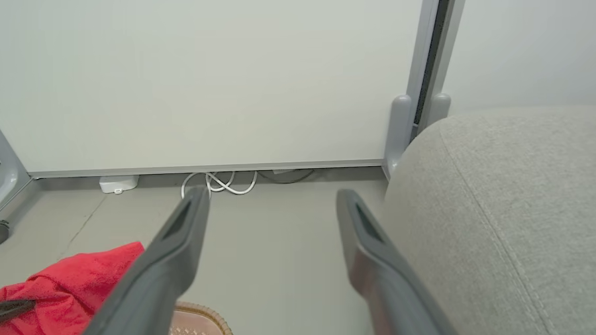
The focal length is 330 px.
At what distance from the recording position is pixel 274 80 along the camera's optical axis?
0.670 m

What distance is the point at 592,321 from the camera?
190 mm

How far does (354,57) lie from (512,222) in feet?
1.536

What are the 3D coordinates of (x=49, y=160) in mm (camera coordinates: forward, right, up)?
(775, -636, 19)

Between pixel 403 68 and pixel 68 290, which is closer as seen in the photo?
pixel 68 290

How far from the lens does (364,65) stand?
658 millimetres

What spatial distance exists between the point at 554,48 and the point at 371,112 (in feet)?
1.184

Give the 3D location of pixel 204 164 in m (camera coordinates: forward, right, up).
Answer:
(0.791, -0.235, 0.007)

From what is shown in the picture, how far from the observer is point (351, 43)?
0.631 m

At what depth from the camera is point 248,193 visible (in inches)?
32.48

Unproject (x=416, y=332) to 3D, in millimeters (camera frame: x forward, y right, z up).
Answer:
(62, 23, -32)

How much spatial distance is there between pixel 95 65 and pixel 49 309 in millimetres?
567

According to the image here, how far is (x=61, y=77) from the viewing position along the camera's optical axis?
2.136ft

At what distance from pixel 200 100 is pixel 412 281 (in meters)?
0.684

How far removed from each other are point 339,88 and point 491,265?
502 mm

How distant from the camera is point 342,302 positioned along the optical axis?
0.577m

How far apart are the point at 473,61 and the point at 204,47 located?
529 mm

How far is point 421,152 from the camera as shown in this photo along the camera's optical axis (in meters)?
0.406

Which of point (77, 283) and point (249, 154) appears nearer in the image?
point (77, 283)

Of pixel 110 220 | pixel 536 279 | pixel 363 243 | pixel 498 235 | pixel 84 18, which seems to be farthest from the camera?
pixel 110 220

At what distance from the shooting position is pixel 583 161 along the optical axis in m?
0.295

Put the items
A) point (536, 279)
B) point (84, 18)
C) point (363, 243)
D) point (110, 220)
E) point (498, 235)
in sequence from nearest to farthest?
point (363, 243), point (536, 279), point (498, 235), point (84, 18), point (110, 220)

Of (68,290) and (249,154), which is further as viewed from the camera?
(249,154)
